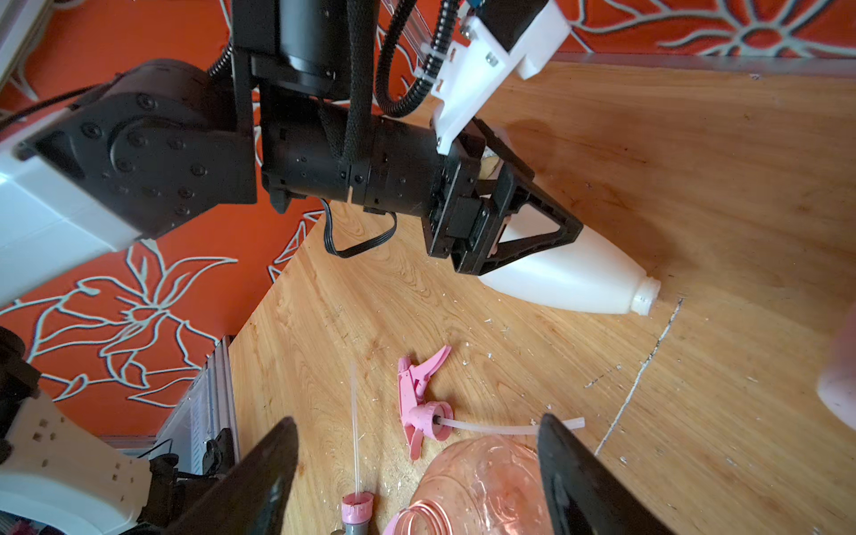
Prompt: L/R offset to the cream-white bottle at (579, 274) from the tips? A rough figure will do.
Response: 11 cm to the right

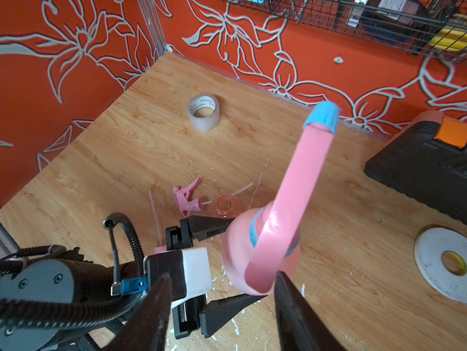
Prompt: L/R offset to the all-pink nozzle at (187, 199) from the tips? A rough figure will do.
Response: 9 cm to the left

